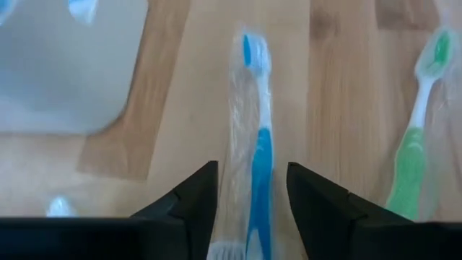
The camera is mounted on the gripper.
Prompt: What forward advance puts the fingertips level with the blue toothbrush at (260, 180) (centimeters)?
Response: 1.3 centimeters

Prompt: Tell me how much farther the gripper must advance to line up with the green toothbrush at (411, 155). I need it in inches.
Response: 0.6 inches

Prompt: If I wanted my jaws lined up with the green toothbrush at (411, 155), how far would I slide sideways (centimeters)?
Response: 8.5 centimeters to the right

